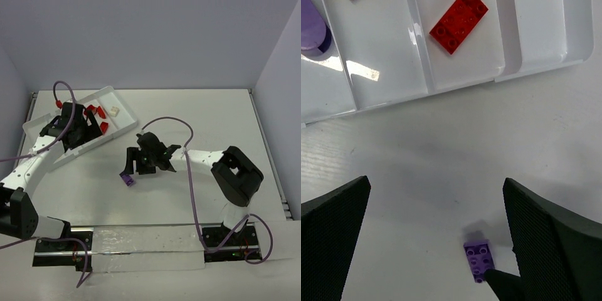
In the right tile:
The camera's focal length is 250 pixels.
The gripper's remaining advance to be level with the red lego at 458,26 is 0.18 m.
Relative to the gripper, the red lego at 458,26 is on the right.
